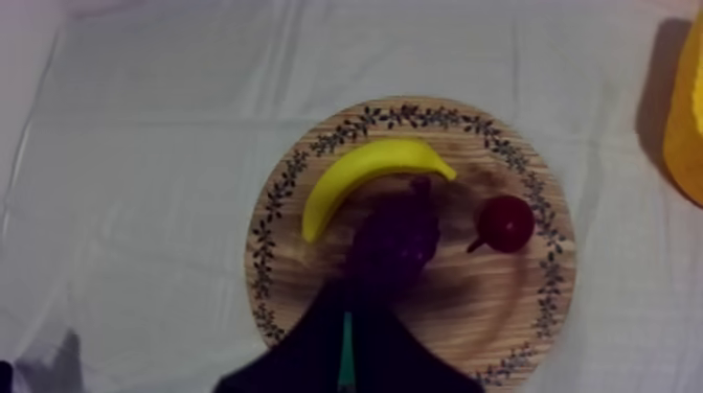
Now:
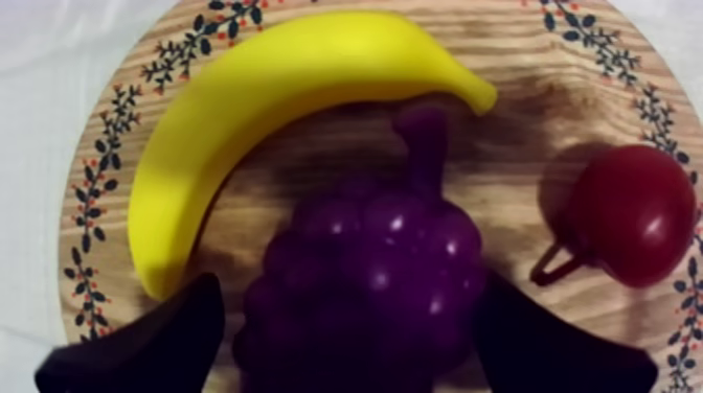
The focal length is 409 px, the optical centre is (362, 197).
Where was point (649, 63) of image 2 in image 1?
[534, 162]
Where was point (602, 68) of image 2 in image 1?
[508, 164]
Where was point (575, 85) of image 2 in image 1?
[494, 171]
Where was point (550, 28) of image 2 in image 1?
[486, 146]
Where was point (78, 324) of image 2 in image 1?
[254, 257]
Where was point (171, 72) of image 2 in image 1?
[324, 149]
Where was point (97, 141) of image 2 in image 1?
[283, 173]
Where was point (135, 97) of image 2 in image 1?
[305, 156]
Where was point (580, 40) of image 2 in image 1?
[499, 152]
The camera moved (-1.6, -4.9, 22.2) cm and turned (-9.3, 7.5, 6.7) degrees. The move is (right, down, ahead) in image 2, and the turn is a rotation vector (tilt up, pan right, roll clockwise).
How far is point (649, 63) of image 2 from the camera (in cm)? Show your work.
Same point in image 1: (534, 162)
Lens distortion: too large to triangulate
Depth by eye ≈ 13.0 cm
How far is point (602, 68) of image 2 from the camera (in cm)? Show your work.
Same point in image 1: (508, 164)
Lens distortion: too large to triangulate
Depth by eye ≈ 13.4 cm
